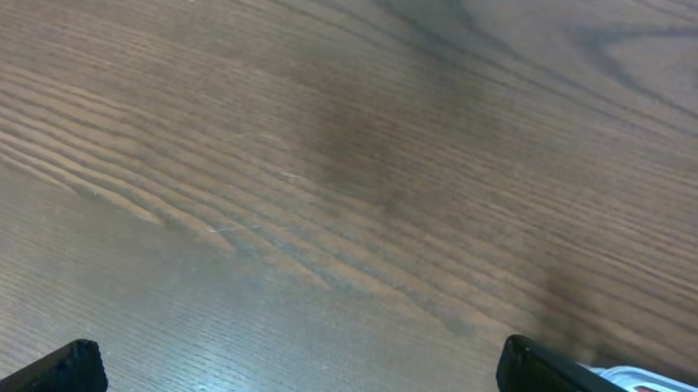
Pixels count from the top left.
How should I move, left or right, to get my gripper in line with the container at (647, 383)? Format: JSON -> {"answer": "right"}
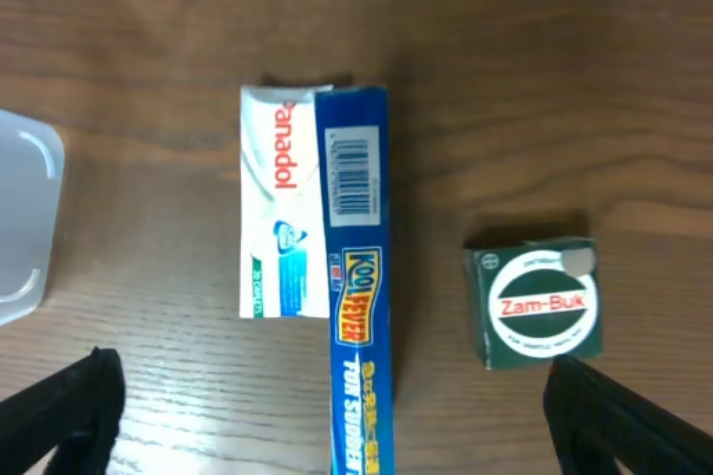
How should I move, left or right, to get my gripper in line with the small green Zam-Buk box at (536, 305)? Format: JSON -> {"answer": "right"}
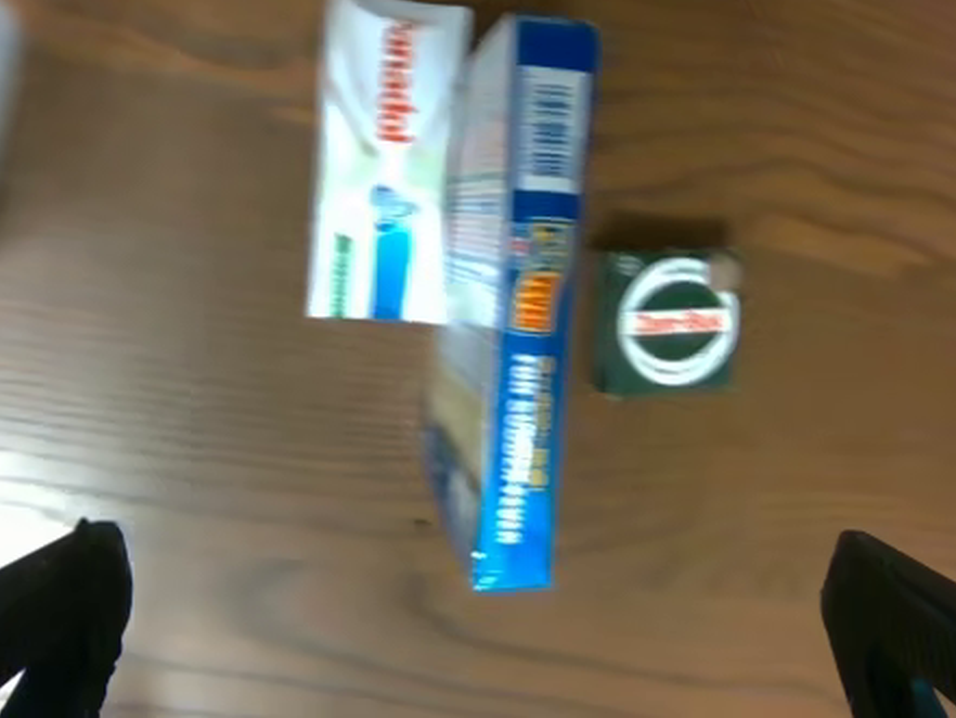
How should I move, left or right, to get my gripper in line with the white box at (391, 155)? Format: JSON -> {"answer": "left"}
